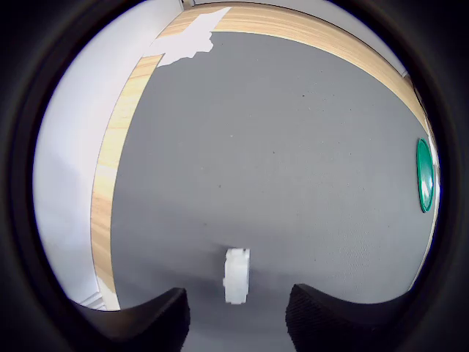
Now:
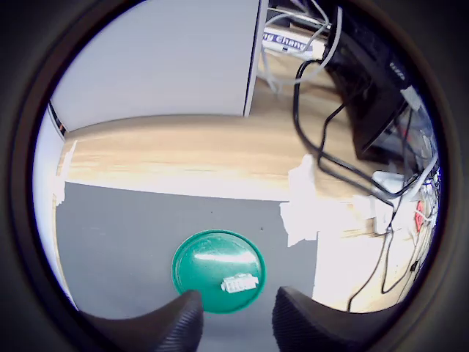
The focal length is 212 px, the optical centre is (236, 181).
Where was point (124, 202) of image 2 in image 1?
[375, 85]
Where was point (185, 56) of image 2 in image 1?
out of view
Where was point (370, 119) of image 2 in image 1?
out of view
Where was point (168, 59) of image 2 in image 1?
out of view
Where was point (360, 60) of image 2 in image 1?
out of view
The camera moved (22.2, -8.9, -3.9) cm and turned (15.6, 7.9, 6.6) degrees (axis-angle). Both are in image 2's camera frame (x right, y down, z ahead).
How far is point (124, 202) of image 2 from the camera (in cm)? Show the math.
In image 1: (375, 85)
Lens distortion: too large to triangulate
Depth by eye ≈ 19.1 cm
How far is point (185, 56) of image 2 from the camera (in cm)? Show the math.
In image 1: out of view, so can't triangulate
Depth by eye ≈ 13.8 cm
